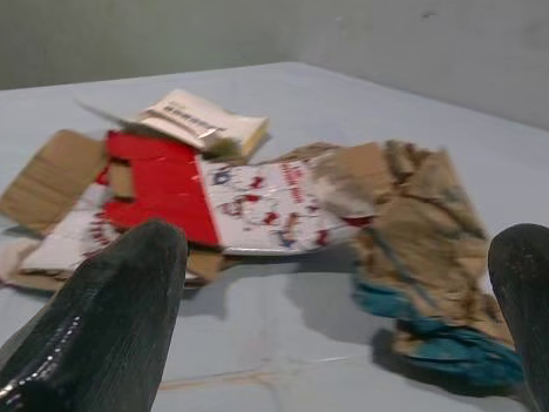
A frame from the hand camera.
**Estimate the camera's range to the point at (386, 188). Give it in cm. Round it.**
24

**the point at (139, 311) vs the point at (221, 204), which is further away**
point at (221, 204)

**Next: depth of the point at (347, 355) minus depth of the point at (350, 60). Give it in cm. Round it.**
-65

